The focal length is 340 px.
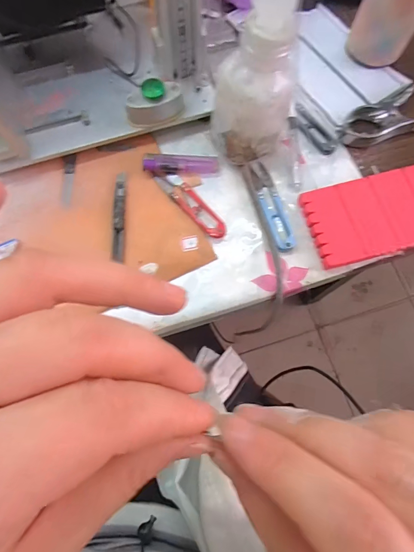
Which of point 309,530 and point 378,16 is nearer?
point 309,530

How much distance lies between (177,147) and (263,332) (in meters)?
0.711

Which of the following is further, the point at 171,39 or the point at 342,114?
the point at 342,114

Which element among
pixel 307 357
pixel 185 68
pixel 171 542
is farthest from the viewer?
pixel 307 357

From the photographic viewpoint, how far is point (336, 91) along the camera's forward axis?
390 mm

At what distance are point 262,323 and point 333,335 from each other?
200 millimetres

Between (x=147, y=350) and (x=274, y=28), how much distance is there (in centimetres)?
25.8

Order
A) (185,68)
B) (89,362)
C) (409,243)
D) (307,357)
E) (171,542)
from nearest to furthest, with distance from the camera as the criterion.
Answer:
(89,362), (171,542), (409,243), (185,68), (307,357)

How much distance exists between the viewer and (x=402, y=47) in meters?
0.382

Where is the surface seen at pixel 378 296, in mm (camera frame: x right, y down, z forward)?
(500, 61, 987)

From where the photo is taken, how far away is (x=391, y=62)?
15.38 inches

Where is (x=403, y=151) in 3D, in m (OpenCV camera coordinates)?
(0.217, -0.138, 0.374)

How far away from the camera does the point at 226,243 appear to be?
33.3cm

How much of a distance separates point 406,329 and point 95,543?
990mm

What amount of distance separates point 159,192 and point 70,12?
0.209 metres

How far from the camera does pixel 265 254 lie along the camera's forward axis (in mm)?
330

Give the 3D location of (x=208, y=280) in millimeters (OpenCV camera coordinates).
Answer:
(1, 5, 320)

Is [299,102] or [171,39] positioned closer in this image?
[171,39]

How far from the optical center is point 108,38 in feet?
1.265

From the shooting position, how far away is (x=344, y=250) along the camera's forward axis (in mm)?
319

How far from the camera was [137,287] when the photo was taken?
0.107m

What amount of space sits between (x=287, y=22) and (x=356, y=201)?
16.5cm

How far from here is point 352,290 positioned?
1021 mm
